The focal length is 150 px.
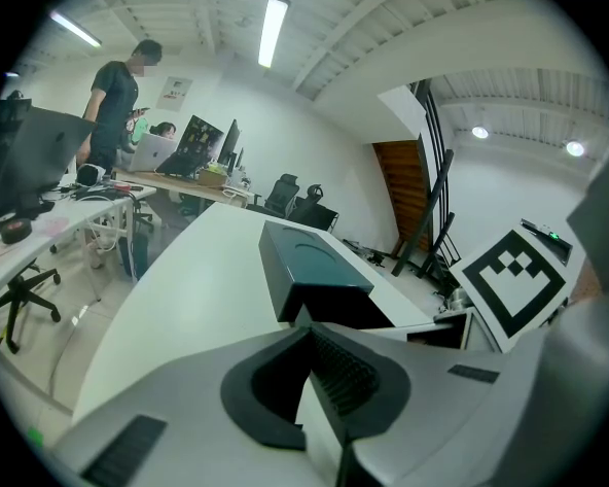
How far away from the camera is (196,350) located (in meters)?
0.128

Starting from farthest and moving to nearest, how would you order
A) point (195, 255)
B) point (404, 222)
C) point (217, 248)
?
point (404, 222) → point (217, 248) → point (195, 255)

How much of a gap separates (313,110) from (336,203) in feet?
7.838

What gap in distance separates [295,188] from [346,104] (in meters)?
1.926

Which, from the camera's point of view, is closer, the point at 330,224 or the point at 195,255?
the point at 195,255

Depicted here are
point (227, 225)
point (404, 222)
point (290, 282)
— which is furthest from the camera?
point (404, 222)

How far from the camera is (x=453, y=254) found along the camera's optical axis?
413.9 centimetres

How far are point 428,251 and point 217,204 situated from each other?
639.3cm

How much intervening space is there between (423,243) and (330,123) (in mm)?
4906

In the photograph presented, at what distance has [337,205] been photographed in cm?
419.9

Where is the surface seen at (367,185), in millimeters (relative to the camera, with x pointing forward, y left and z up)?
(4301, -1877, 1743)

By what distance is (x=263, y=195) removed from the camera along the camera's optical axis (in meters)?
3.337

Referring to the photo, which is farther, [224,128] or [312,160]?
[312,160]

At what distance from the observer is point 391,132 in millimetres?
2466

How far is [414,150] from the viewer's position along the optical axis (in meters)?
2.827

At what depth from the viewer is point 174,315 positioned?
0.490 feet

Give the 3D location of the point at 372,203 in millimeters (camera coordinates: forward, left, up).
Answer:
(4646, -2180, 1303)

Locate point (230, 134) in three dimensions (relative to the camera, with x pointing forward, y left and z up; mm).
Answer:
(1146, 650, 953)

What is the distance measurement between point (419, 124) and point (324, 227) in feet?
9.735

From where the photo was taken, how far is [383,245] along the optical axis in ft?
18.663

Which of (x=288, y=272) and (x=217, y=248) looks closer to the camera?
(x=288, y=272)

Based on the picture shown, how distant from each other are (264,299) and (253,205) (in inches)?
106.21

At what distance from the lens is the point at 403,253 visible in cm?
382.9
